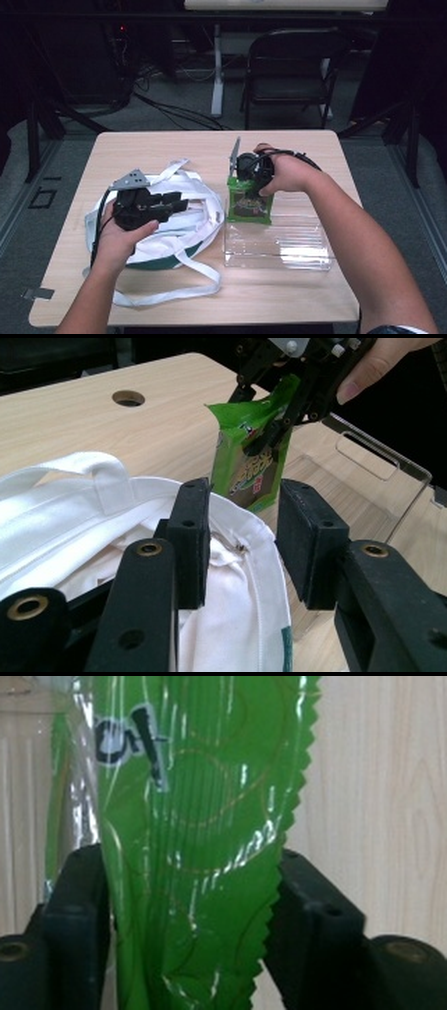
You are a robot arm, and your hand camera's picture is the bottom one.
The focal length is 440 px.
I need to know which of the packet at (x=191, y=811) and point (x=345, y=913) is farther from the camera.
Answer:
Point (x=345, y=913).
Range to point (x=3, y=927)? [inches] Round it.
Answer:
7 inches.
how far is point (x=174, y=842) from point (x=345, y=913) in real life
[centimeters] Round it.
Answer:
4 centimeters.
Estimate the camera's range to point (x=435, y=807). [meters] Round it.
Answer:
0.26 meters.
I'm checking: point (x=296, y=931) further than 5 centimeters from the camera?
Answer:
Yes.
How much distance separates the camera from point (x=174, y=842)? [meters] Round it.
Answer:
0.06 meters.
